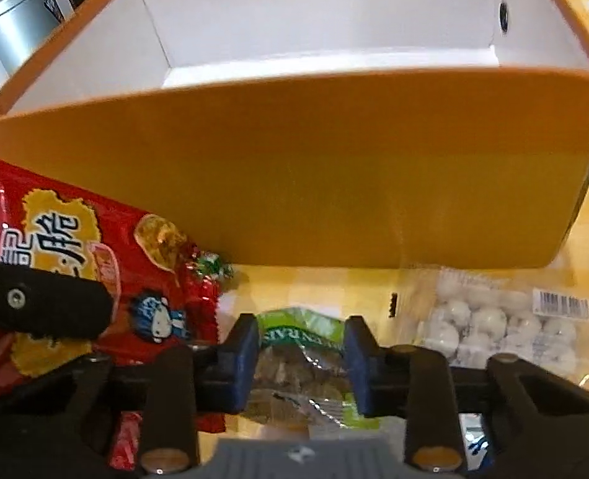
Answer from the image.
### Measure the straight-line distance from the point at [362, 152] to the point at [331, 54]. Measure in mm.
227 millimeters

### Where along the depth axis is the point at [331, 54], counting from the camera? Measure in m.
0.367 meters

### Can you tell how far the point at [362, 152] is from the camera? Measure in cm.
17.6 centimeters

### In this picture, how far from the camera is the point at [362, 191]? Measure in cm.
19.3 centimeters

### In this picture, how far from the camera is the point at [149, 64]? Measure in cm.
36.8 centimeters

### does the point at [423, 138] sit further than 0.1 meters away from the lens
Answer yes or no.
yes

